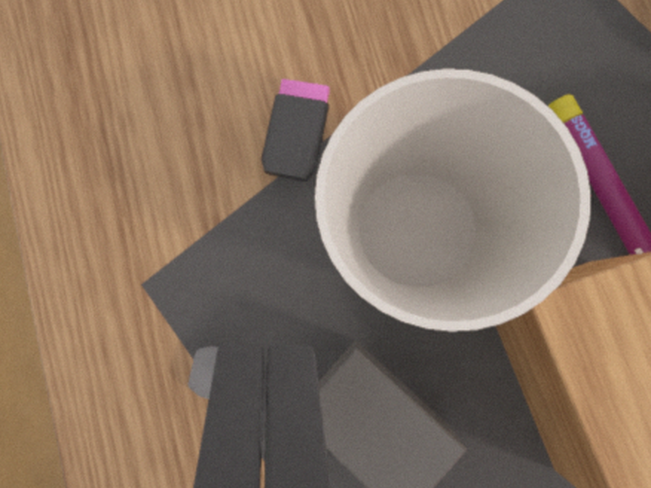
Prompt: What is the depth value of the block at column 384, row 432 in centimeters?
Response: 22.6 cm

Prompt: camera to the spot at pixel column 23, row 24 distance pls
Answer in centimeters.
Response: 30.7 cm

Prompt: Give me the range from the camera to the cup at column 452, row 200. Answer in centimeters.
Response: 28.3 cm

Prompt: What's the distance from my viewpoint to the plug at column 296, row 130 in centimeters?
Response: 28.1 cm

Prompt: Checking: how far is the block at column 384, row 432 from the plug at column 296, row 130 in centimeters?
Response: 14.6 cm

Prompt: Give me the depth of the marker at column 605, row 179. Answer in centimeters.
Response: 27.4 cm

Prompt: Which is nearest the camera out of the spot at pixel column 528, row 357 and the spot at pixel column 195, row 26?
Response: the spot at pixel column 528, row 357

